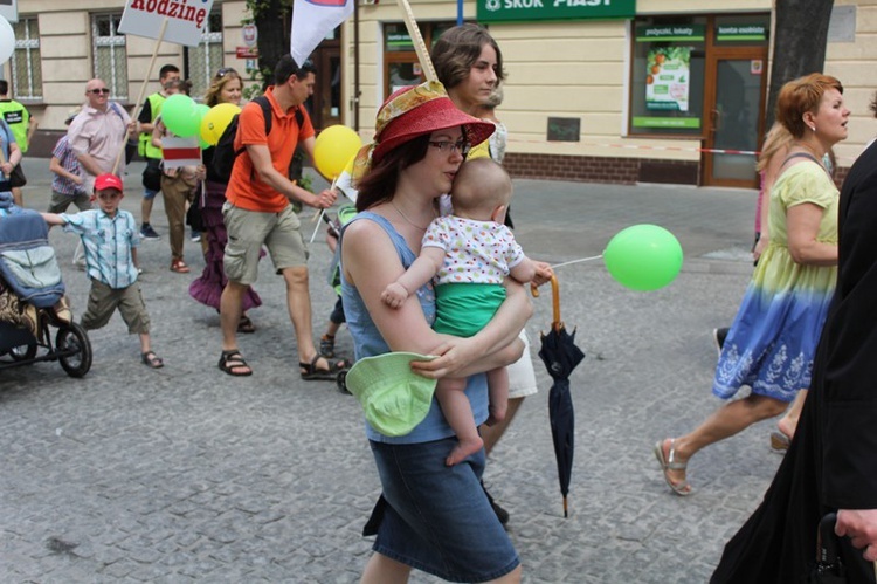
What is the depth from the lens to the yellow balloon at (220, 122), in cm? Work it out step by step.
Edges: (233, 103), (204, 143)
Real size across the view ~ 36.2 cm
Size in the image = sqrt((233 - 204)**2 + (143 - 103)**2) = 49 px
Focal length ~ 1070 px
Distance = focal length * real size / size in the image = 1070 * 36.2 / 49 = 790.5 cm
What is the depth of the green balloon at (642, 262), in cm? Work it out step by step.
Edges: (602, 257), (683, 257)
Real size across the view ~ 27.5 cm
Size in the image = 683 - 602 = 81 px
Distance = focal length * real size / size in the image = 1070 * 27.5 / 81 = 363.3 cm
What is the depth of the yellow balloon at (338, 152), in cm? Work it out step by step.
Edges: (355, 131), (316, 170)
Real size across the view ~ 30.2 cm
Size in the image = sqrt((355 - 316)**2 + (170 - 131)**2) = 55 px
Distance = focal length * real size / size in the image = 1070 * 30.2 / 55 = 587.5 cm
